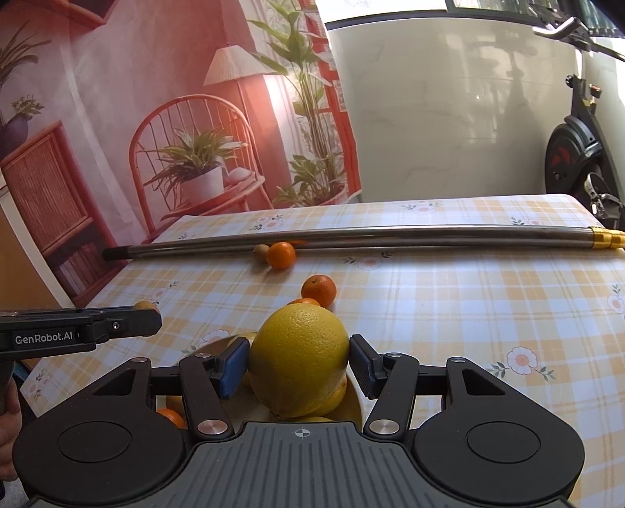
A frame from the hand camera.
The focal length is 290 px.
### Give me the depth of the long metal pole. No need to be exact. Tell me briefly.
I'd say 0.32 metres.

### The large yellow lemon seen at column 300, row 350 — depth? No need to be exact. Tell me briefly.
It's roughly 0.11 metres from the lens.

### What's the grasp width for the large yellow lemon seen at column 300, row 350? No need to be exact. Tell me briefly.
0.04 metres wide.

